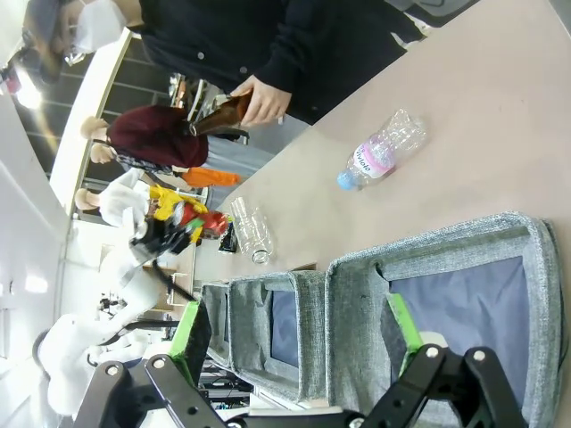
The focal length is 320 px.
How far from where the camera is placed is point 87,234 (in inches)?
189.76

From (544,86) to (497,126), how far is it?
3.13 inches

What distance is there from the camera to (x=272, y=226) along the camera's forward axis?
0.826 meters

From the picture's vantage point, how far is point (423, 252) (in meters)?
0.375

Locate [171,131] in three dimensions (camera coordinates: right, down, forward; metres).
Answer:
(-0.725, -0.561, 1.924)

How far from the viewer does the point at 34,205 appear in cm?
315.8

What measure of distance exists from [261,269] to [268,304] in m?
0.122

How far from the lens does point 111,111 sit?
3.828 meters

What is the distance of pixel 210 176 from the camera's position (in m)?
2.493

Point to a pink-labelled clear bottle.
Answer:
[380, 152]

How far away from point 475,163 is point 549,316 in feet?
0.717

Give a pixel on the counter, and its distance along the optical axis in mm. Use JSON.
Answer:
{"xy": [483, 107], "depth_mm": 333}

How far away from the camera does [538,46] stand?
25.4cm

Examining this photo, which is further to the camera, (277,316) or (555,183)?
(277,316)

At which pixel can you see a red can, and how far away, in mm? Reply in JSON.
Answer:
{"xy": [213, 222], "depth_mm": 777}

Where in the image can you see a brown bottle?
[219,114]

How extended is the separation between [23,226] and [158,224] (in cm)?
337.1

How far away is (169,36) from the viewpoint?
2.008ft

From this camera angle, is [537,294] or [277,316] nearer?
[537,294]

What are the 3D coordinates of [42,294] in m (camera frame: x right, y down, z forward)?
(-3.160, 0.968, 3.300)

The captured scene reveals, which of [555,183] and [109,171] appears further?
[109,171]
